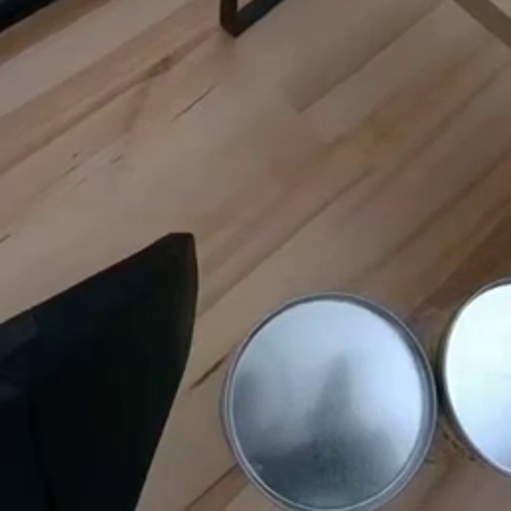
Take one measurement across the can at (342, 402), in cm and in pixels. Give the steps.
True size: about 6.9 cm
Edges: (221, 402), (435, 402)
Apparent size = 435 - 221 = 214 px
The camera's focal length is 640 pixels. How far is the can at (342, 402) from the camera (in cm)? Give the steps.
Distance = focal length * true size / apparent size = 640 * 6.9 / 214 = 20.6 cm
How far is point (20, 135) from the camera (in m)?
0.314
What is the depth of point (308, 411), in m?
0.202
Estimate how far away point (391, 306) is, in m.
0.315
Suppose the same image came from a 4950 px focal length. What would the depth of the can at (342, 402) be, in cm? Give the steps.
Distance = focal length * true size / apparent size = 4950 * 6.9 / 214 = 159.6 cm
